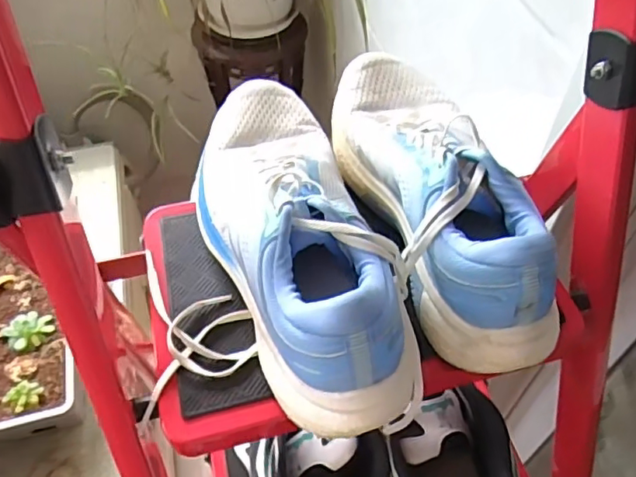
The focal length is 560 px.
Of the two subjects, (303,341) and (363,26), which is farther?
(363,26)

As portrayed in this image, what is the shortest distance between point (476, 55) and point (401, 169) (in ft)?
1.15

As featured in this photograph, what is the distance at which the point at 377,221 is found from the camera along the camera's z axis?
45.4 centimetres

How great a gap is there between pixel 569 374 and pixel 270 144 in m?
0.31

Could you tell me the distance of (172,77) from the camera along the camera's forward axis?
1.40m

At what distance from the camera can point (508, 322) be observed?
0.32m

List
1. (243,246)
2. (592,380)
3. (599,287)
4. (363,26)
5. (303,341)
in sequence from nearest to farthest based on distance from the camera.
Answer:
(303,341) < (243,246) < (599,287) < (592,380) < (363,26)

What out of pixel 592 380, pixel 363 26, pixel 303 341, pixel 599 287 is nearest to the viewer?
pixel 303 341

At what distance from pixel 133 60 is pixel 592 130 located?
1.16 metres

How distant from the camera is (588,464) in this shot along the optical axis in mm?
493

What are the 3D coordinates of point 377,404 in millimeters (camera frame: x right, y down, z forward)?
(33, 91, 306)

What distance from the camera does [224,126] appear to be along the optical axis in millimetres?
434

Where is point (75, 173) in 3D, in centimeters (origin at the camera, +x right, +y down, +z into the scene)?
(-54.9, -14.7, 129.8)

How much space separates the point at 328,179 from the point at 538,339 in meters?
0.17

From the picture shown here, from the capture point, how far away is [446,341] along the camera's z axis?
1.179 feet

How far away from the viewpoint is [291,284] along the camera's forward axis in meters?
0.32

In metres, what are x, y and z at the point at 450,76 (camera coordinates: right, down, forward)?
(0.174, -0.213, 0.733)

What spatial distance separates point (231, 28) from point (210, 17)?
0.06 meters

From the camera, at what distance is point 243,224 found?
0.37 metres

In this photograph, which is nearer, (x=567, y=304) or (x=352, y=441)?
(x=567, y=304)

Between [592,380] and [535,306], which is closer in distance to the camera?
[535,306]

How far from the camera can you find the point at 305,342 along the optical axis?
0.951 ft

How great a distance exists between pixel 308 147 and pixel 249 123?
0.05m
